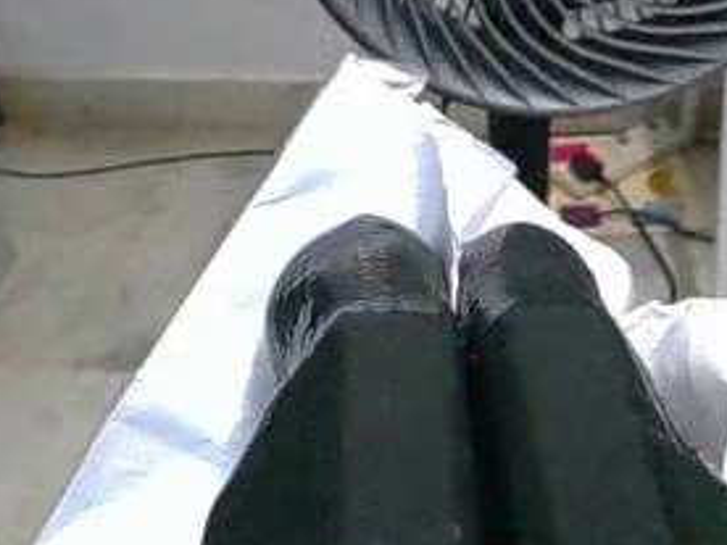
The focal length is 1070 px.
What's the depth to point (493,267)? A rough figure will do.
10 cm
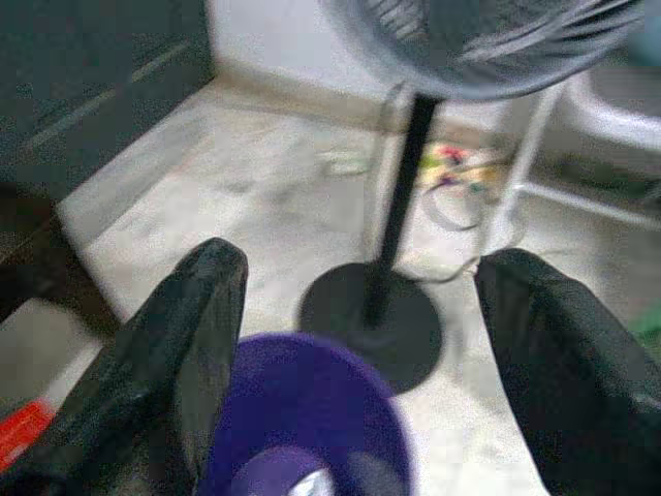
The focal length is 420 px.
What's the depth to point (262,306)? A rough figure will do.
85 cm
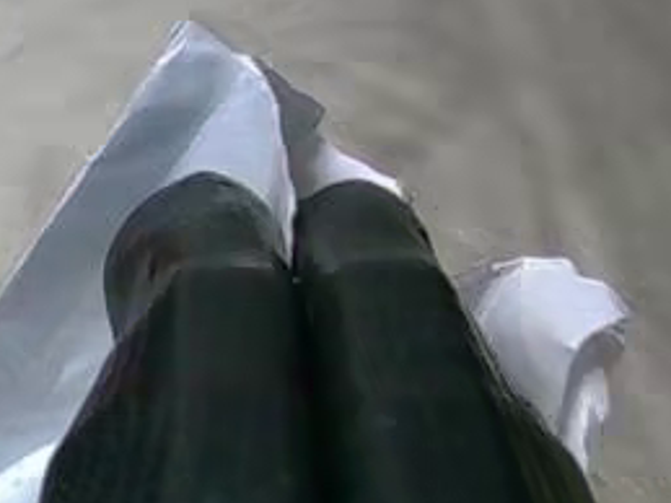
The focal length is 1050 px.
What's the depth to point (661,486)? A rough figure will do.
52 cm
